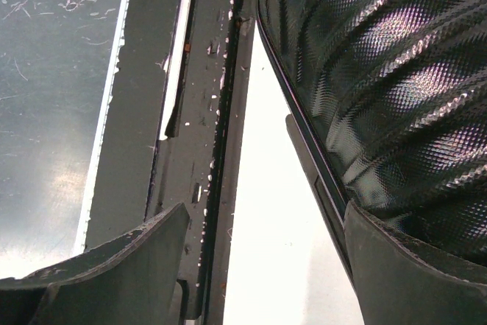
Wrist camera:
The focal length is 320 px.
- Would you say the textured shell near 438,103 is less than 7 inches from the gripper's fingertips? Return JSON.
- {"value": true}
